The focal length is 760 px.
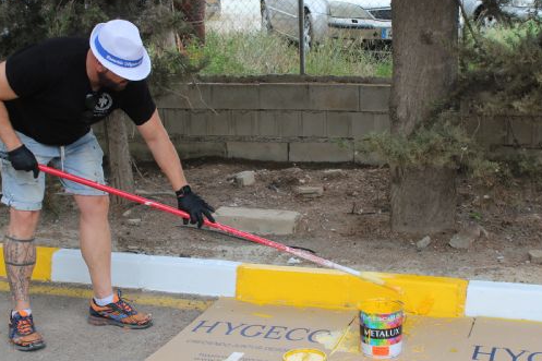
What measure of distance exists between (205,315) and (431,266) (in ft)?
5.03

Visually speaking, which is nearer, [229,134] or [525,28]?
[525,28]

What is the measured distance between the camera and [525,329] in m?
4.08

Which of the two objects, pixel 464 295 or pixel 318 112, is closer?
pixel 464 295

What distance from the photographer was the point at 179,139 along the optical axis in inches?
308

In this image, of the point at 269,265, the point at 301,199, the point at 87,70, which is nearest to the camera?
the point at 87,70

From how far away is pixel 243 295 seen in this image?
475 cm

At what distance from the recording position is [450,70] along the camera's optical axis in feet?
17.4

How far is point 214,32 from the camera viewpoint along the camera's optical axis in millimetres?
8585

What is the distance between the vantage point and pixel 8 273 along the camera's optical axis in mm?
4263

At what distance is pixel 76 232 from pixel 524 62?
356 centimetres

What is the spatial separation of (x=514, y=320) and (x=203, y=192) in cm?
339

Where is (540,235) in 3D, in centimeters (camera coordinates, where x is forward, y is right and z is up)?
(552, 197, -40)

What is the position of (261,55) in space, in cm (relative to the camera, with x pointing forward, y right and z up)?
(826, -11, 135)

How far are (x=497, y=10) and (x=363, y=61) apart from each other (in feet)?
7.72

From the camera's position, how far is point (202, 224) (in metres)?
4.26

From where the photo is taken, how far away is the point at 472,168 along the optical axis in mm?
4780

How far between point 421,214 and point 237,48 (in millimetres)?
3742

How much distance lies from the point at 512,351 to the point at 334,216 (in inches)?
97.0

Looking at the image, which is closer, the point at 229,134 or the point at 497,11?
the point at 497,11

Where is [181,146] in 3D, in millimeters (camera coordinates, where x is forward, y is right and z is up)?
(7830, -912, 345)

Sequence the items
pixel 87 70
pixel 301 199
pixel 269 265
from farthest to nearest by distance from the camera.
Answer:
1. pixel 301 199
2. pixel 269 265
3. pixel 87 70

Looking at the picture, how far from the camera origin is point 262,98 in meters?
7.51
